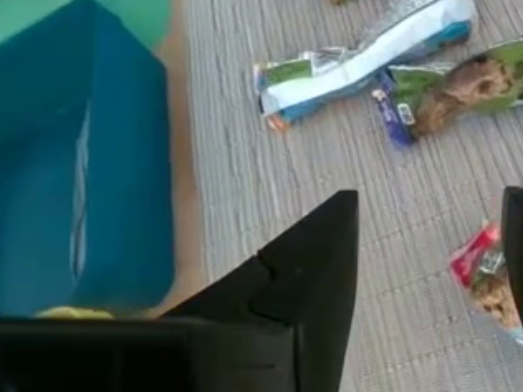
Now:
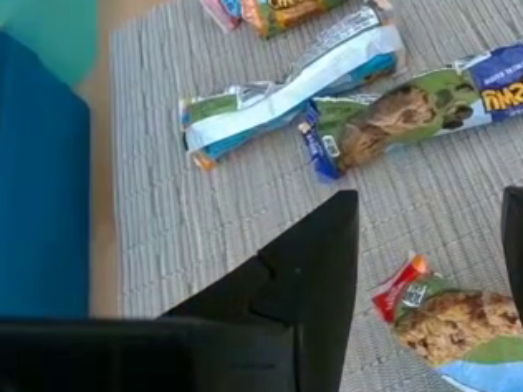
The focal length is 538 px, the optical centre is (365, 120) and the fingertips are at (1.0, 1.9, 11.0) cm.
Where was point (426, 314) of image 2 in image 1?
[501, 280]
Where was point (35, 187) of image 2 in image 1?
[124, 145]
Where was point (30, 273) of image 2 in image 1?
[123, 225]
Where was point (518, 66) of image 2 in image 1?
out of view
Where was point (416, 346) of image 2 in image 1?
[491, 310]
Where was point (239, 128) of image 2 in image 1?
[313, 93]
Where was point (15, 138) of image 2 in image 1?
[105, 99]
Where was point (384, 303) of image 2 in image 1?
[461, 268]
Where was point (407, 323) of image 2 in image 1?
[484, 288]
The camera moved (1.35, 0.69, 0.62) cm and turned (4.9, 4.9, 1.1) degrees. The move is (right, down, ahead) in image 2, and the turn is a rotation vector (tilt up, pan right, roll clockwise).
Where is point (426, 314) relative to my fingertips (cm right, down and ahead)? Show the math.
Same point in image 1: (501, 280)
Lens distortion: small
Without the rotation = (501, 280) rotated by (-4.9, -4.9, -1.1) degrees = (460, 326)
Parallax in x = 460 − 426 = 34 px
Pixels from centre = 460 − 365 = 95 px
Depth = (focal length × move right − pixels from centre × move ahead) ÷ parallax = (538 × 1.35 − 95 × 0.62) ÷ 34 = (726.3 − 58.9) ÷ 34 = 667.4 ÷ 34 = 19.6 cm
Right of the camera = (x − centre x) × depth ÷ focal length = (426 − 365) × 19.6 ÷ 538 = 2.2 cm
Down from the camera = (y − centre y) × depth ÷ focal length = (314 − 120) × 19.6 ÷ 538 = 7.1 cm
From the fingertips = (right, down, depth) − fingertips = (2.2, 7.1, 19.6) − (1.0, 1.9, 11.0) = (1.2, 5.2, 8.6) cm
Is that point where the fingertips would close? no
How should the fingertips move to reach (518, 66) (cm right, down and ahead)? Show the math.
Same point in image 1: out of view, so can't triangulate
Depth by eye ≈ 23.2 cm
Right of the camera = (x − centre x) × depth ÷ focal length = (518 − 365) × 23.2 ÷ 538 = 6.6 cm
Down from the camera = (y − centre y) × depth ÷ focal length = (66 − 120) × 23.2 ÷ 538 = -2.3 cm
From the fingertips = (right, down, depth) − fingertips = (6.6, -2.3, 23.2) − (1.0, 1.9, 11.0) = (5.6, -4.2, 12.2) cm
Is that point where the fingertips would close? no
